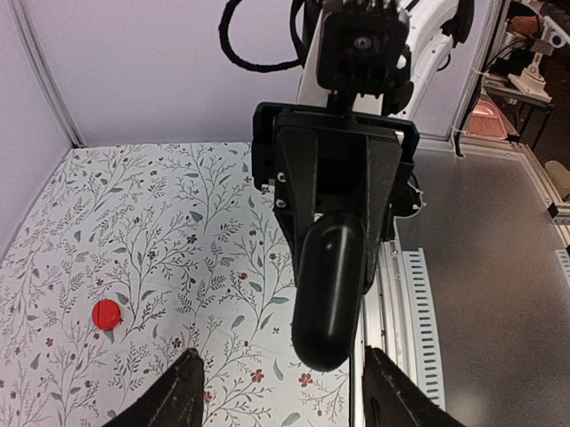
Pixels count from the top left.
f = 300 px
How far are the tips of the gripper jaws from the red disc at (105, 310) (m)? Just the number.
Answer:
0.416
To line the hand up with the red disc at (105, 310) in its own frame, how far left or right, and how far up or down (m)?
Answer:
left: 0.271, down: 0.222
